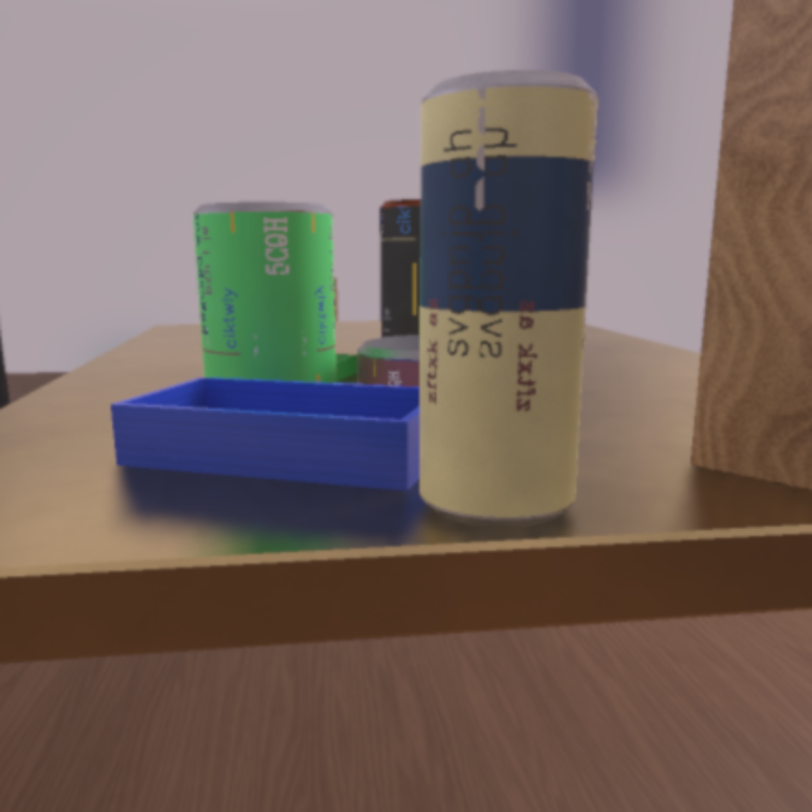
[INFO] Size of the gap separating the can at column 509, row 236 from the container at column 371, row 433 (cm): 0.8
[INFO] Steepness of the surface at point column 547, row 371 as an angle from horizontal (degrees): 90
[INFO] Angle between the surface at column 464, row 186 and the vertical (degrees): 0
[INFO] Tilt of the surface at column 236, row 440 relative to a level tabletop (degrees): 90
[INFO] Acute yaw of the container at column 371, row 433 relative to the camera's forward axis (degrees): 74
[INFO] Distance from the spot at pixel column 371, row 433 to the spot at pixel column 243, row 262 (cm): 15.0
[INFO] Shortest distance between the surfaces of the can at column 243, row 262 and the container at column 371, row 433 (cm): 2.4
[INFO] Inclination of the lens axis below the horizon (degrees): 11
